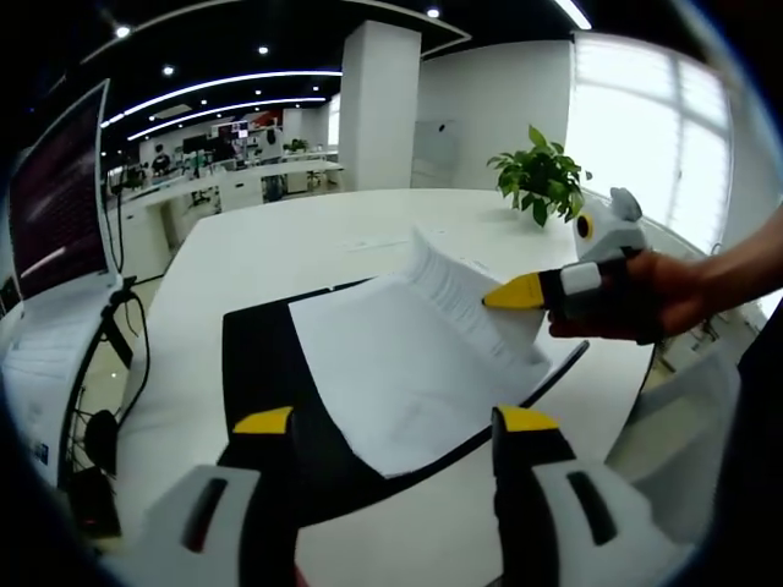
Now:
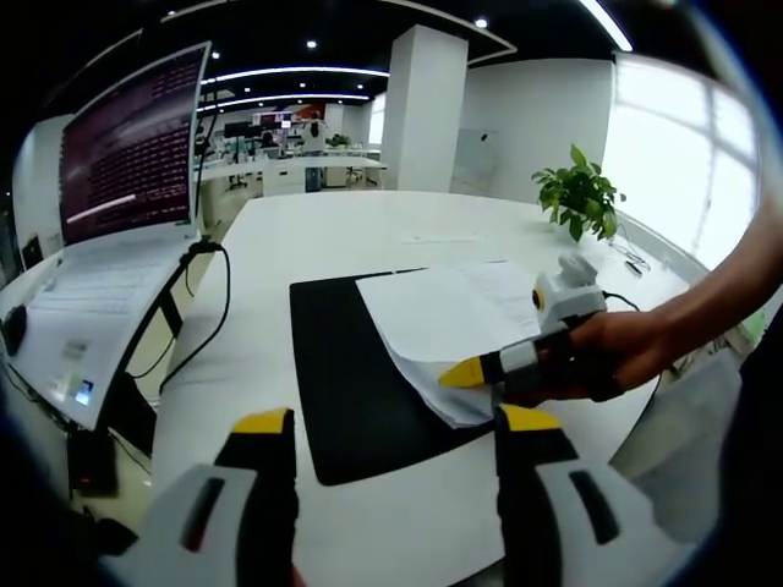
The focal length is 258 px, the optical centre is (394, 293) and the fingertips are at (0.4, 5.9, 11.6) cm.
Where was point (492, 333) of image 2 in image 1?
[439, 348]
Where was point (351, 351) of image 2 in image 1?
[279, 389]
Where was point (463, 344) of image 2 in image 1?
[402, 369]
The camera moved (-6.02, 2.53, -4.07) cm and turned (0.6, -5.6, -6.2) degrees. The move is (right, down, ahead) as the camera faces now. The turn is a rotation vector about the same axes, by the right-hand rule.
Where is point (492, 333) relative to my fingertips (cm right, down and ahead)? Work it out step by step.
Match in image 1: (439, 348)
Lens distortion: too large to triangulate
Estimated depth ≈ 34.0 cm
Right of the camera ≈ 13.7 cm
Down from the camera ≈ 5.6 cm
From the fingertips = (right, down, depth) − fingertips = (13.7, 5.6, 34.0) − (0.4, 5.9, 11.6) = (13.3, -0.3, 22.4) cm
Between the fingers? no
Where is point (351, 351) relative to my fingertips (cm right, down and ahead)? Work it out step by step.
Match in image 1: (279, 389)
Lens distortion: too large to triangulate
Estimated depth ≈ 30.1 cm
Right of the camera ≈ -5.1 cm
Down from the camera ≈ 7.0 cm
From the fingertips = (right, down, depth) − fingertips = (-5.1, 7.0, 30.1) − (0.4, 5.9, 11.6) = (-5.5, 1.1, 18.5) cm
Between the fingers? no
